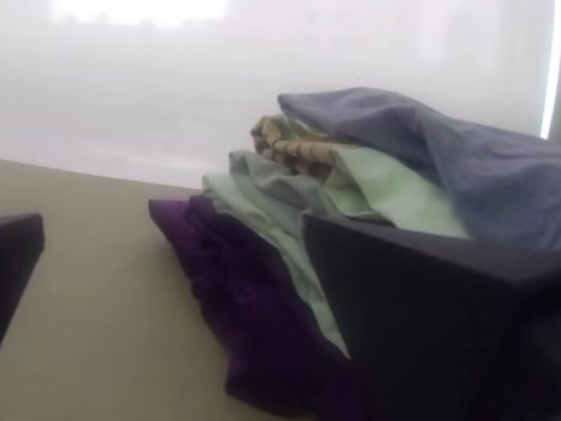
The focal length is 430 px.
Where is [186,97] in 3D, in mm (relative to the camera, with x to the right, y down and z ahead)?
(-145, -175, 631)

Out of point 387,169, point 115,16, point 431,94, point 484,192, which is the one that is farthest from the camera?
point 431,94

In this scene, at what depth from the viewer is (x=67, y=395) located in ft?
0.714

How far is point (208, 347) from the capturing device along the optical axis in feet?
0.954

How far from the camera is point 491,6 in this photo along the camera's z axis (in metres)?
0.617

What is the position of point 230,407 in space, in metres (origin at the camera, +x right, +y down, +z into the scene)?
(-0.023, 0.124, 0.243)

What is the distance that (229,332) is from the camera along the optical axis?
29.1 centimetres

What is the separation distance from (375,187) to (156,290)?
20.4 centimetres

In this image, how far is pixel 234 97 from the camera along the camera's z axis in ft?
2.092

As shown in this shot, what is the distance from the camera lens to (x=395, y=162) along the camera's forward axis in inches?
9.24

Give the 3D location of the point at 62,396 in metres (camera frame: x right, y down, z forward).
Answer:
(-0.120, 0.120, 0.215)

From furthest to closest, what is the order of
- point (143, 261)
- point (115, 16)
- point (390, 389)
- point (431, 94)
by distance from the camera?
point (431, 94), point (115, 16), point (143, 261), point (390, 389)

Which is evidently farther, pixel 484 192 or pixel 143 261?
pixel 143 261

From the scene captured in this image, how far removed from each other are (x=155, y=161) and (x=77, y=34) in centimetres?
24.7

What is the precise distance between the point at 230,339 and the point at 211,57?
46.3 cm

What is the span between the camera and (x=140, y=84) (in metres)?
0.617

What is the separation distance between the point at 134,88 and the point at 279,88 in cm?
22.9

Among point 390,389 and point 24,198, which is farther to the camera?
point 24,198

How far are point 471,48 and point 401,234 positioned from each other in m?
0.689

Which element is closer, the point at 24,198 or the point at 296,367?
the point at 296,367

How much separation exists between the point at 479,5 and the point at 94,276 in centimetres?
70.0

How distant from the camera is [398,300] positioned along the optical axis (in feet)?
0.256

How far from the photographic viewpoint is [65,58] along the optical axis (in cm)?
58.9
